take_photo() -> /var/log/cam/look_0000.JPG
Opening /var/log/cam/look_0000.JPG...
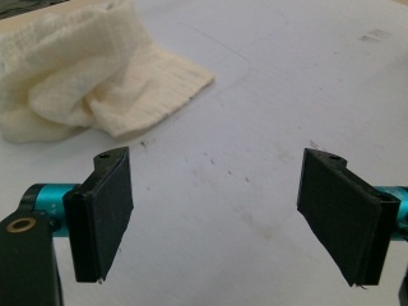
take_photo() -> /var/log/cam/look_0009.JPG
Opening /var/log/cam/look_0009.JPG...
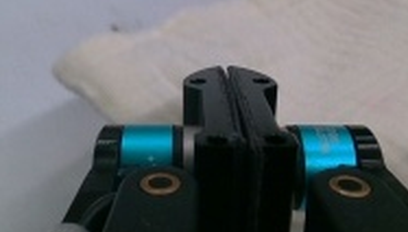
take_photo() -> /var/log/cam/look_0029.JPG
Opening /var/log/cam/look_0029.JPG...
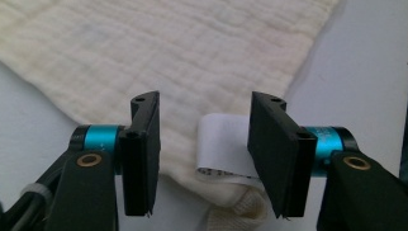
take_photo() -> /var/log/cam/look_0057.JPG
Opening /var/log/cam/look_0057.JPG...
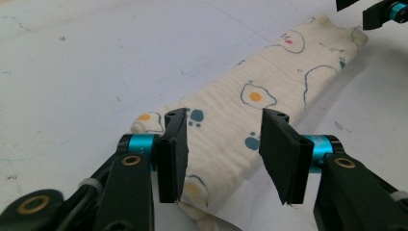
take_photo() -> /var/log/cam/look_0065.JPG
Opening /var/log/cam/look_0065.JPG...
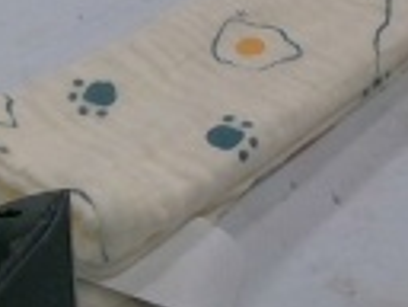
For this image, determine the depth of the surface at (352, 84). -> 22.0 cm
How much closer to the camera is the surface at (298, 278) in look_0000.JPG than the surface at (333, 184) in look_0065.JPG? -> 4.8 cm
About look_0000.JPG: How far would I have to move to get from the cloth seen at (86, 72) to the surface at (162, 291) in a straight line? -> 15.7 cm
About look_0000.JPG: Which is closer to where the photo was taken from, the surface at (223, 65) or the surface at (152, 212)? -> The surface at (152, 212)
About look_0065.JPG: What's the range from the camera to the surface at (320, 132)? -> 22.3 cm
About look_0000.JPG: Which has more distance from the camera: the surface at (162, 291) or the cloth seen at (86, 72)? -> The cloth seen at (86, 72)
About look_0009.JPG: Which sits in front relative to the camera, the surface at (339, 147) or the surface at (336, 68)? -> The surface at (339, 147)
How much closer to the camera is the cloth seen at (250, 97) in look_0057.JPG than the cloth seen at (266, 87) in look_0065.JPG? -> 4.3 cm
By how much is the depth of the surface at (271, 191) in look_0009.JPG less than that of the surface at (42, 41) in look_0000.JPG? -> 10.6 cm
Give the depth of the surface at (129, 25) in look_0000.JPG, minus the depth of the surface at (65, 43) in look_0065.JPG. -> -6.6 cm
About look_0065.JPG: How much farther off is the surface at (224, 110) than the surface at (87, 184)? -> 3.1 cm
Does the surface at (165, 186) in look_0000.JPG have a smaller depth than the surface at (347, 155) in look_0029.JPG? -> No
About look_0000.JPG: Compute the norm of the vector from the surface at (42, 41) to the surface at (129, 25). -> 6.2 cm
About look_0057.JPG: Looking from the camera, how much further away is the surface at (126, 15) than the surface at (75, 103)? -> 8.4 cm
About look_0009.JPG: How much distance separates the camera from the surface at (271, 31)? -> 19.4 cm
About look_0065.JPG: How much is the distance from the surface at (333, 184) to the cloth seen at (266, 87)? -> 3.8 cm
